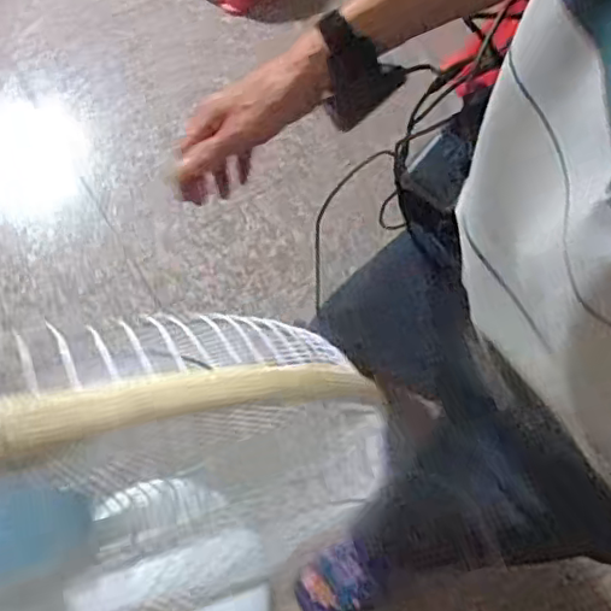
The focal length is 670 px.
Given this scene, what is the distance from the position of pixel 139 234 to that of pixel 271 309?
1.054ft

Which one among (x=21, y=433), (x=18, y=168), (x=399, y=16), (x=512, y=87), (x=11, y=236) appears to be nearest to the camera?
(x=21, y=433)

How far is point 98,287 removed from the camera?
1.34 metres

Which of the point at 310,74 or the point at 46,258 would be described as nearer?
the point at 310,74

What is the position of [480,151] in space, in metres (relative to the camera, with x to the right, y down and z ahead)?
(0.113, -0.102, 0.444)

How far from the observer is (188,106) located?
1.47 metres

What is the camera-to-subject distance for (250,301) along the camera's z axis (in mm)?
1375

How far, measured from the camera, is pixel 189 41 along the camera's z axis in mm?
1499

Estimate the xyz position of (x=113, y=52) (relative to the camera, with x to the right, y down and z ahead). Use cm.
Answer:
(-44.9, -59.3, 145.6)

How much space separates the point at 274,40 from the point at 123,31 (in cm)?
36.2

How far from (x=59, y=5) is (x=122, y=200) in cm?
53.1

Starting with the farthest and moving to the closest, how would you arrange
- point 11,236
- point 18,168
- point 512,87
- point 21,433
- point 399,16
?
point 18,168
point 11,236
point 399,16
point 512,87
point 21,433

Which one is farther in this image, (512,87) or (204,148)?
(204,148)

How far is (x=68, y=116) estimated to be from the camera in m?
1.47

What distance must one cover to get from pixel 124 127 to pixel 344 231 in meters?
0.53

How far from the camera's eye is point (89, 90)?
1.46 meters

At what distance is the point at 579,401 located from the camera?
16.57 inches

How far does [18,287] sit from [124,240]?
235 mm

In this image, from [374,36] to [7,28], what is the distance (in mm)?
1263

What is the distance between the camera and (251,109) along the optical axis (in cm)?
50.3

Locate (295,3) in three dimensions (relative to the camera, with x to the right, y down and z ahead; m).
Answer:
(-0.022, -0.783, 1.640)

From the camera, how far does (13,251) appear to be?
1.31 meters
